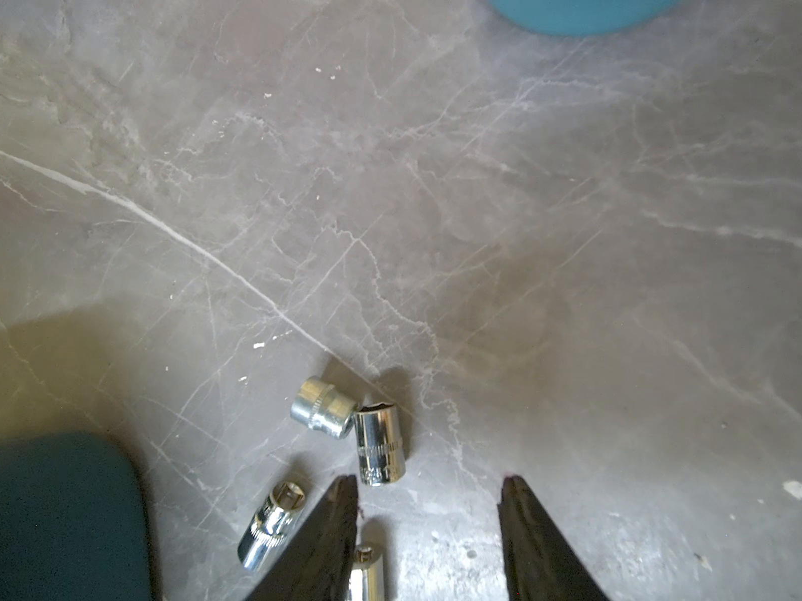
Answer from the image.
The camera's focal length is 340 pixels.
Q1. Am I to the right of the small chrome steel socket at pixel x=323, y=407, meaning I should slide left?
A1. yes

Q2. what depth is the small chrome steel socket at pixel x=323, y=407 at
A rough figure will do.
A2. 0.13 meters

